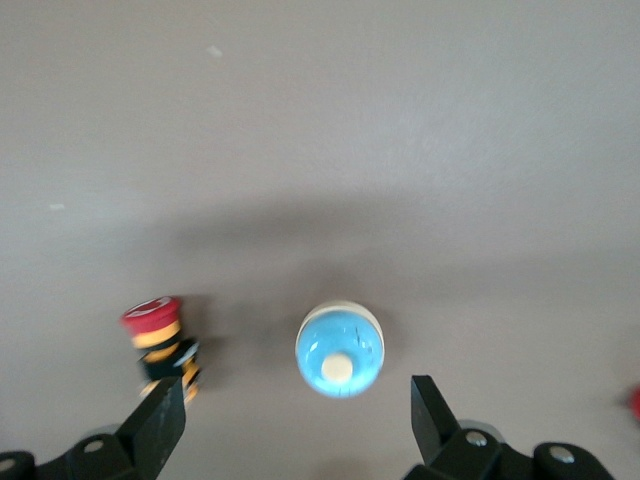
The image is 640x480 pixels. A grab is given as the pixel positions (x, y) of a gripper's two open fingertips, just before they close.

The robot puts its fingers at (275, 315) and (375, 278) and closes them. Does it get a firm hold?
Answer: No

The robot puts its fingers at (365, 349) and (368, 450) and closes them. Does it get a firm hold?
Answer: No

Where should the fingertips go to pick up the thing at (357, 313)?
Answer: [[283, 334], [397, 348]]

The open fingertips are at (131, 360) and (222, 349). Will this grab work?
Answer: Yes

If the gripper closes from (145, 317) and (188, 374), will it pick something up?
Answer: No

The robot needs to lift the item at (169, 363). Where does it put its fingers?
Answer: [[126, 350], [207, 323]]

